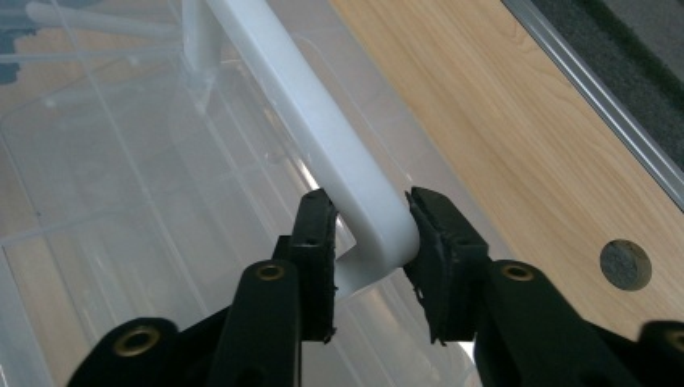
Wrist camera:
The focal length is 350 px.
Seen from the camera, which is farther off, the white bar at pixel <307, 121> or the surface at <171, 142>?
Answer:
The surface at <171, 142>.
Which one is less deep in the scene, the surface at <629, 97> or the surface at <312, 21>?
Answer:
The surface at <312, 21>.
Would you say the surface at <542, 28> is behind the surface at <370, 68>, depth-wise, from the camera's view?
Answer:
Yes.
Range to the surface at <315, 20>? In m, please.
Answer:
Roughly 0.401m.
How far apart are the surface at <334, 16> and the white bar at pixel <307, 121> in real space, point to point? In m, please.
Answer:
Roughly 0.356m.
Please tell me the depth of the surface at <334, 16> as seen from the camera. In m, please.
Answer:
Roughly 0.406m.
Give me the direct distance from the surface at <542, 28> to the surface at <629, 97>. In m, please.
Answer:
Roughly 0.329m.
